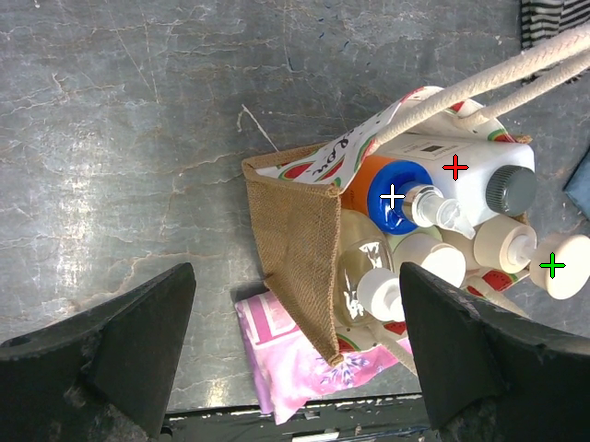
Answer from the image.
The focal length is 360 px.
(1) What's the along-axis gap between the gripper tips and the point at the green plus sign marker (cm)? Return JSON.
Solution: {"value_cm": 4.8}
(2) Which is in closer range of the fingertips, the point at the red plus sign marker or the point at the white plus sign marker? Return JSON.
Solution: {"value": "point at the white plus sign marker"}
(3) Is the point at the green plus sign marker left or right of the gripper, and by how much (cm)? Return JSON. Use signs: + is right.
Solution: {"right_cm": 17.4}
